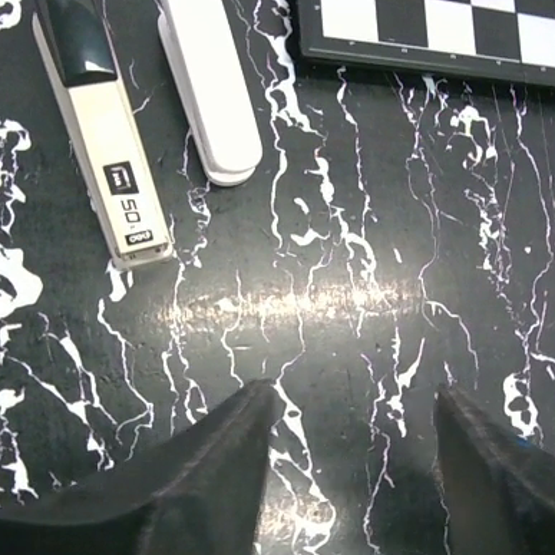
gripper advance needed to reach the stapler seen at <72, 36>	0.190 m
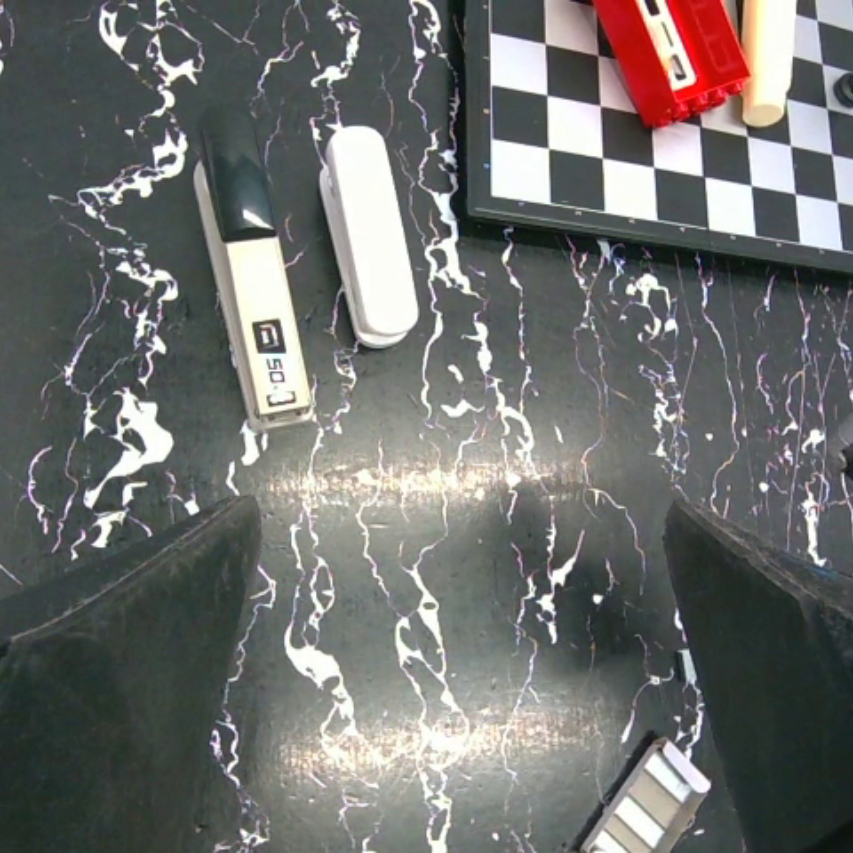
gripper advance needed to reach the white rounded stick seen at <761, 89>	0.368 m
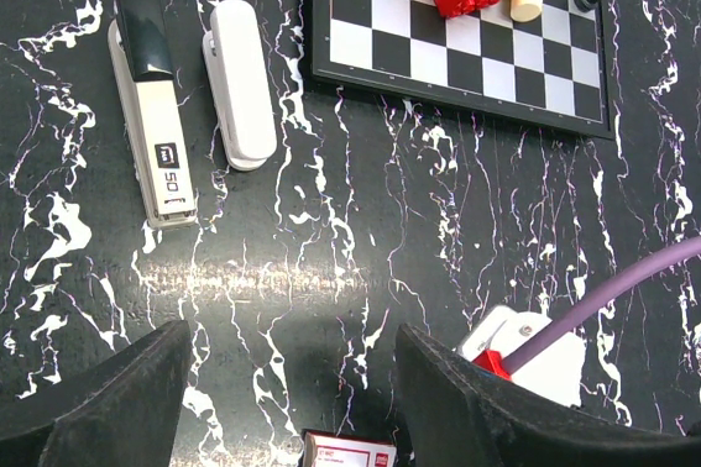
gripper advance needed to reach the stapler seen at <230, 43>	0.239 m
